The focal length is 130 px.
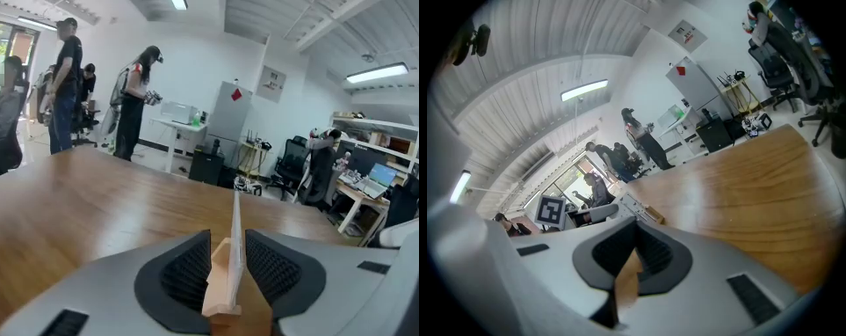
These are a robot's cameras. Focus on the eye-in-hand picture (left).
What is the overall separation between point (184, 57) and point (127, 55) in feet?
4.41

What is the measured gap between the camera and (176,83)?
2.34 meters

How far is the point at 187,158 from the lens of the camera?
2.76 meters

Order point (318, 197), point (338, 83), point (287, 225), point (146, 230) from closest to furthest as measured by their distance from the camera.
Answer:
point (146, 230) < point (287, 225) < point (318, 197) < point (338, 83)

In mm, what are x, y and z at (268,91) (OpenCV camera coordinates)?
(1069, -1432, 2105)

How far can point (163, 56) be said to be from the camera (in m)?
2.17

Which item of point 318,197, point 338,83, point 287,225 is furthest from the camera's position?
point 338,83

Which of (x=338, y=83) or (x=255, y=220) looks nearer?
(x=255, y=220)

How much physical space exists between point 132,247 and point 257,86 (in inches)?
106.26

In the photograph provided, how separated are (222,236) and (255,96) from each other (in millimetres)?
2531

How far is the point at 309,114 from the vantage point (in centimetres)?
223.8

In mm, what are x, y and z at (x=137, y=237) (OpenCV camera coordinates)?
(-127, 120, 207)

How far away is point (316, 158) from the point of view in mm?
1308

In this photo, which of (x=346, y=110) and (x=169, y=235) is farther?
(x=346, y=110)

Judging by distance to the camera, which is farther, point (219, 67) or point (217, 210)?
point (219, 67)

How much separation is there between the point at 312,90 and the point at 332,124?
972 mm

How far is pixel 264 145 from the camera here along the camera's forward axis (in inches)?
80.16

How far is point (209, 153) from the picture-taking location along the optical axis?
177.7cm

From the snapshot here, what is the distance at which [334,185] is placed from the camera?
104.6cm

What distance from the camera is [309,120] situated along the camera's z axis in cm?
227.0

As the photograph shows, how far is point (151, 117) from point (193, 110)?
1.37 m

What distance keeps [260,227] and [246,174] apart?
195.3 cm

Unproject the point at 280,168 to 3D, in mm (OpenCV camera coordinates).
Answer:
(1313, 15, 2239)
